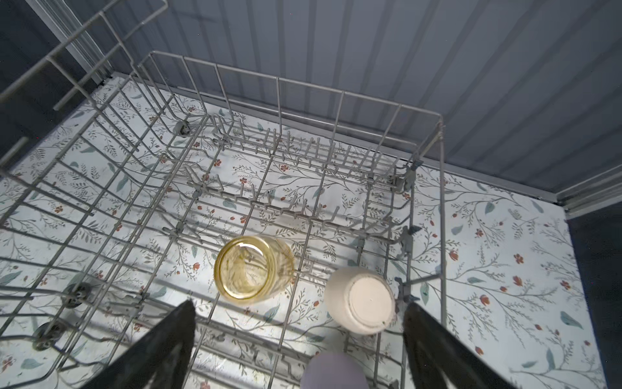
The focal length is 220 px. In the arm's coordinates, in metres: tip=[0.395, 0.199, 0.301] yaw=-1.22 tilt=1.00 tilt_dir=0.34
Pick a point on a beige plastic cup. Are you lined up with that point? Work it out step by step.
Beige plastic cup: pixel (359, 300)
Spot straight below the gripper: (294, 324)
Offset right in the image ≈ 0.067 m
Offset up in the image ≈ 0.017 m
Image right, in the arm's axes = (cos(yaw), sin(yaw)) = (cos(-1.22), sin(-1.22)) = (0.344, -0.939)
Image up, in the arm's axes = (-sin(yaw), cos(yaw)) = (0.939, 0.344)
Move = offset right · image right + offset up · image up = 0.067 · (0.344, -0.939) + 0.017 · (0.939, 0.344) = (0.039, -0.057) m
Target = tip + move = (0.395, 0.199) + (0.039, -0.057) = (0.434, 0.142) m
Length of the move = √(0.039² + (-0.057)²) = 0.069 m
Lined up (within 0.02 m)? 0.069 ≥ 0.02, so no
